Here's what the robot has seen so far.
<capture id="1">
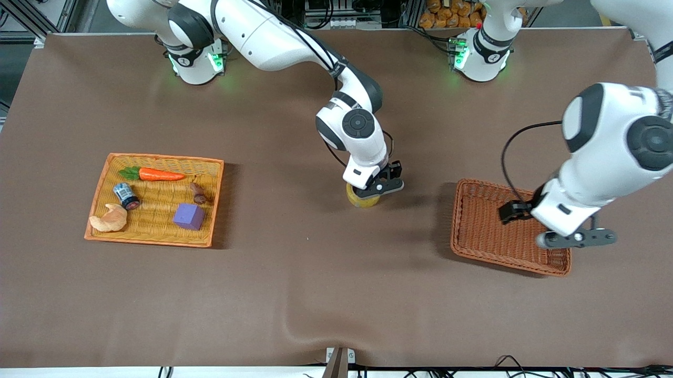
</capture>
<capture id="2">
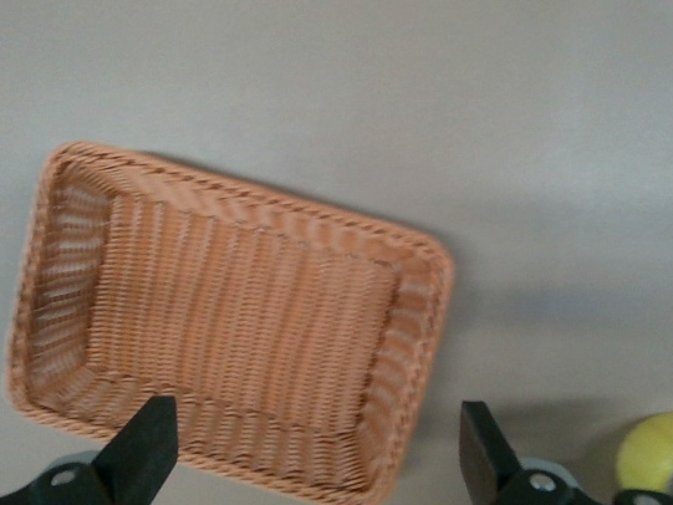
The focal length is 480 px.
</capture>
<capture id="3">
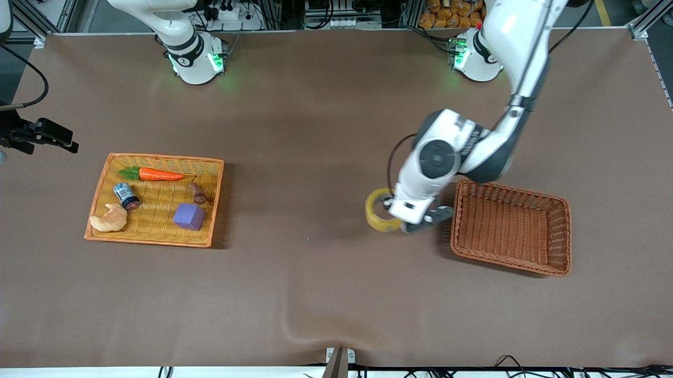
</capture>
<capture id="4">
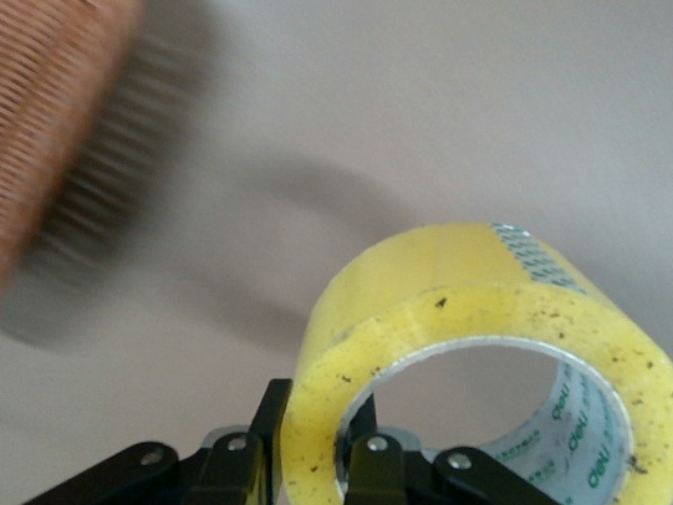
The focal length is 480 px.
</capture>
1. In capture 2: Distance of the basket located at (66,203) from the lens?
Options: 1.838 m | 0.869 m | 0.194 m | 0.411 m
0.411 m
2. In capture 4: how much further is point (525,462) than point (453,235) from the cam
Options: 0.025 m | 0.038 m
0.025 m
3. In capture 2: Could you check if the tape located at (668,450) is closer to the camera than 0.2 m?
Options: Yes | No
No
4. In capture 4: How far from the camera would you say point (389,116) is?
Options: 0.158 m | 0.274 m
0.274 m
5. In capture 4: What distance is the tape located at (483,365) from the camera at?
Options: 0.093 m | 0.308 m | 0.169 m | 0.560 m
0.308 m
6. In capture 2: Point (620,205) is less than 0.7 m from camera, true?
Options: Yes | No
Yes
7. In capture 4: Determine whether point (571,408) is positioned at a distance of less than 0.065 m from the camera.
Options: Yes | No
No
